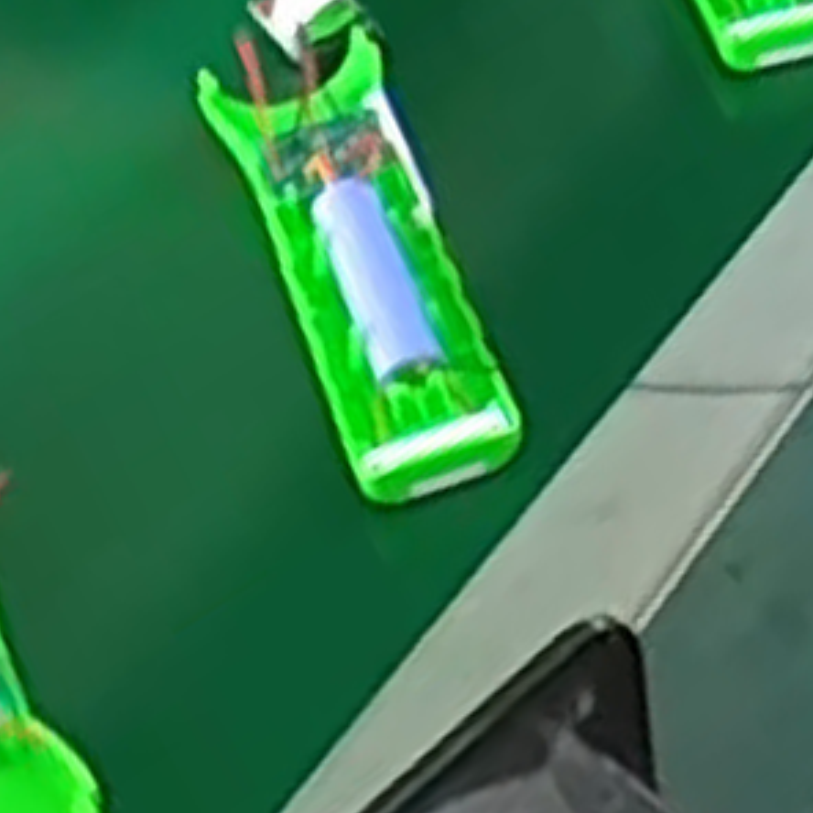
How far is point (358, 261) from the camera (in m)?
0.564
